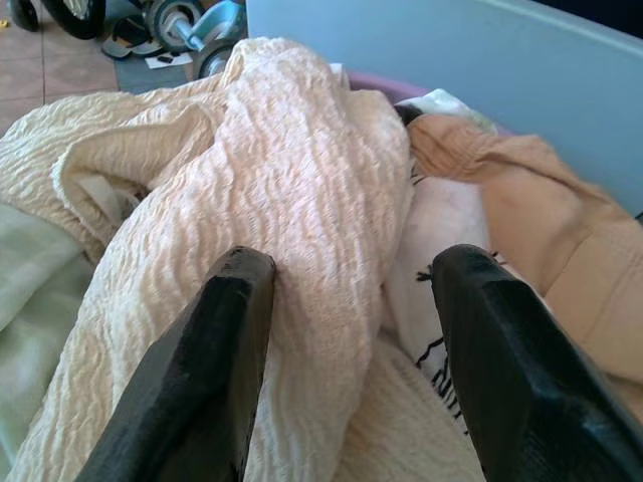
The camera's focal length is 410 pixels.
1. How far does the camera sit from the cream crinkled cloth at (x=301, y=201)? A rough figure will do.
11 cm
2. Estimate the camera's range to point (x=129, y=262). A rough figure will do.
12 cm
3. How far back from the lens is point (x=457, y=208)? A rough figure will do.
14 cm
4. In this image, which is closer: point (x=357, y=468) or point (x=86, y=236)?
point (x=357, y=468)
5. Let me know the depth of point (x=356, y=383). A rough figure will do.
9 cm
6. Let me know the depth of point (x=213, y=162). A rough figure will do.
12 cm
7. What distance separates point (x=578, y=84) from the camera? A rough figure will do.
26 cm
